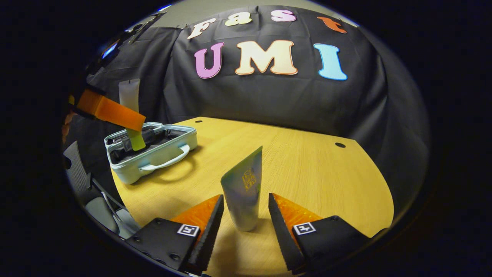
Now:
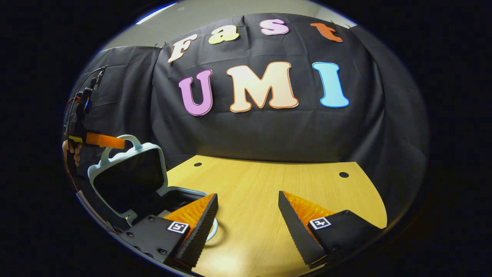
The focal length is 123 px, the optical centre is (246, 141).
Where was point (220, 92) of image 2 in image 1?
[229, 60]
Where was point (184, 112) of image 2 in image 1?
[195, 76]
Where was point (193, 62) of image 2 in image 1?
[209, 38]
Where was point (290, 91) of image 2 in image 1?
[290, 61]
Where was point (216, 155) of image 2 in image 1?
[217, 115]
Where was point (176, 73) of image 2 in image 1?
[193, 47]
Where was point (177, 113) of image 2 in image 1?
[188, 77]
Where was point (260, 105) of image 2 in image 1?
[262, 70]
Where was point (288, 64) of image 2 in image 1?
[291, 42]
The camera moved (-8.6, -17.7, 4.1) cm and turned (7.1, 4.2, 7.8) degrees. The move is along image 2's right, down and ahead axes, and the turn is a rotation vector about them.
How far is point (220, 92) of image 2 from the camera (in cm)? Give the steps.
Match in image 1: (229, 60)
Lens distortion: too large to triangulate
Estimated depth ~ 65.1 cm
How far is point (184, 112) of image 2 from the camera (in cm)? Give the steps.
Match in image 1: (195, 76)
Lens distortion: too large to triangulate
Estimated depth ~ 74.7 cm
